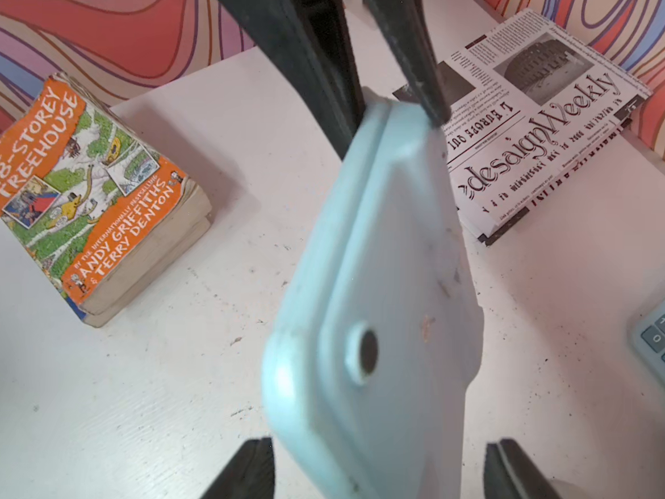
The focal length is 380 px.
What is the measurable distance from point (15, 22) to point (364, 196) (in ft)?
1.721

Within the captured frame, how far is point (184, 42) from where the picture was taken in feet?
1.734

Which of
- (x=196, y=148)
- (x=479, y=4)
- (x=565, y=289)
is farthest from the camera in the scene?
(x=479, y=4)

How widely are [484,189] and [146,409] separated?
0.343 meters

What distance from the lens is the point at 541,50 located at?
415mm

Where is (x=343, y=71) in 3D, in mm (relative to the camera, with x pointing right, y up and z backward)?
(4, 54, -123)

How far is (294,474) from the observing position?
0.304 m

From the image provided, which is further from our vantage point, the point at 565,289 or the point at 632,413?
the point at 565,289

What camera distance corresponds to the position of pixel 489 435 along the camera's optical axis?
297 millimetres

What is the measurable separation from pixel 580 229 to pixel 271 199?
1.062 feet

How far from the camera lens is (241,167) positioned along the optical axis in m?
0.438

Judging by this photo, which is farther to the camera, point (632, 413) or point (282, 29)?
point (632, 413)

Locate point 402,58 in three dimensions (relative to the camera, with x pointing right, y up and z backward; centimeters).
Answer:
(2.2, 5.4, -11.4)

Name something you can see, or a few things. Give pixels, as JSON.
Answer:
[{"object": "pale blue calculator", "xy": [379, 317]}]

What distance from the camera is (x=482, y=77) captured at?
0.407 m

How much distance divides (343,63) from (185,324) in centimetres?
30.4

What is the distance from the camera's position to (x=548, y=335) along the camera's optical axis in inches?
12.71

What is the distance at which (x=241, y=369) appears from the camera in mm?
346
